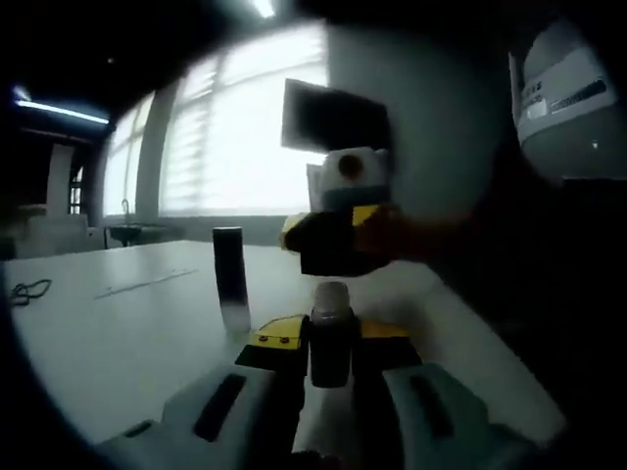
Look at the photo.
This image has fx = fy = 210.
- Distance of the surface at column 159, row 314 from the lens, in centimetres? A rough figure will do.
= 23
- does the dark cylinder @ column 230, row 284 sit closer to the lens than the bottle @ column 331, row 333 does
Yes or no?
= no
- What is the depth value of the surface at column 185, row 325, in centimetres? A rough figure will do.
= 22
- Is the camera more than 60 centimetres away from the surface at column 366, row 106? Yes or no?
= yes
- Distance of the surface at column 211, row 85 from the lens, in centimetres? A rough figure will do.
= 149
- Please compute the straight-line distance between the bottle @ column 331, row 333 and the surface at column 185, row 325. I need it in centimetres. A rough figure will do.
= 24
